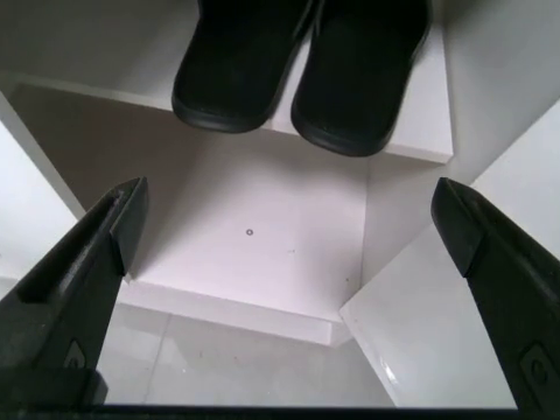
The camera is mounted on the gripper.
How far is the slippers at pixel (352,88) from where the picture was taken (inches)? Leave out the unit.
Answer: 9.8
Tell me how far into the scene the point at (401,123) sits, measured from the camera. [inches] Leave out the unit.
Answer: 9.7
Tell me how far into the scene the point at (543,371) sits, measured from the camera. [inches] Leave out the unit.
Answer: 3.2
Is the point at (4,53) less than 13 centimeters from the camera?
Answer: nope
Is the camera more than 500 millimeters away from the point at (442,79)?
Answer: nope
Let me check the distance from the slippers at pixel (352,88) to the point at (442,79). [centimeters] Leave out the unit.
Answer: 6.7
